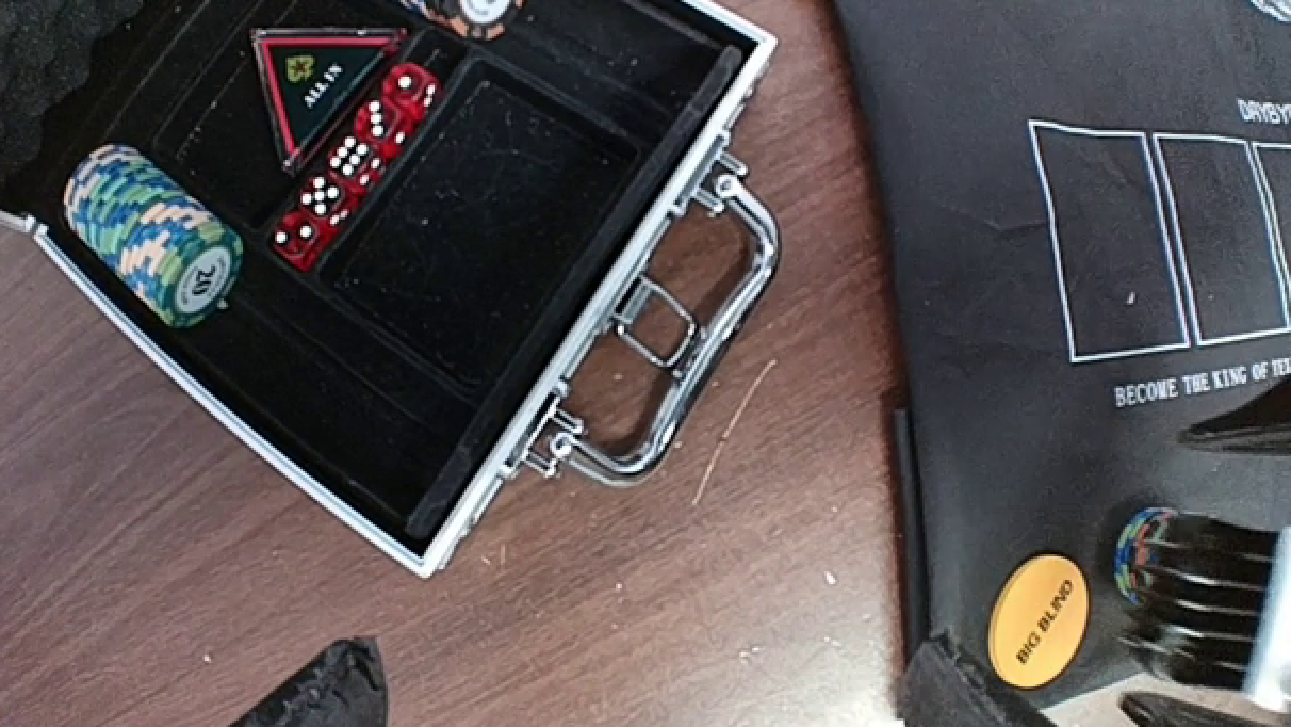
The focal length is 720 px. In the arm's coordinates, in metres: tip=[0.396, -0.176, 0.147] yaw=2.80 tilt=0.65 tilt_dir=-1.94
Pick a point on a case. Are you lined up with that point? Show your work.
Case: pixel (397, 378)
Spot straight below the gripper: (641, 567)
Error right in the image ≈ -0.080 m
Error up in the image ≈ 0.061 m
Image right, in the arm's axes = (cos(yaw), sin(yaw)) = (cos(2.80), sin(2.80)) = (-0.942, 0.335)
Image up, in the arm's axes = (-sin(yaw), cos(yaw)) = (-0.335, -0.942)
Move = error right × image right + error up × image up = -0.080 × (-0.942, 0.335) + 0.061 × (-0.335, -0.942) = (0.055, -0.084) m
Goal = tip + move = (0.396, -0.176) + (0.055, -0.084) = (0.451, -0.260) m
Distance to move = √(0.055² + (-0.084)²) = 0.100 m
Lined up (within 0.02 m)? 0.100 ≥ 0.02, so no
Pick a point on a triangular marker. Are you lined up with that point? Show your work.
Triangular marker: pixel (312, 69)
Spot straight below the gripper: (641, 567)
Error right in the image ≈ -0.125 m
Error up in the image ≈ 0.175 m
Image right, in the arm's axes = (cos(yaw), sin(yaw)) = (cos(2.80), sin(2.80)) = (-0.942, 0.335)
Image up, in the arm's axes = (-sin(yaw), cos(yaw)) = (-0.335, -0.942)
Move = error right × image right + error up × image up = -0.125 × (-0.942, 0.335) + 0.175 × (-0.335, -0.942) = (0.059, -0.207) m
Goal = tip + move = (0.396, -0.176) + (0.059, -0.207) = (0.455, -0.383) m
Distance to move = √(0.059² + (-0.207)²) = 0.215 m
Lined up (within 0.02 m)? 0.215 ≥ 0.02, so no
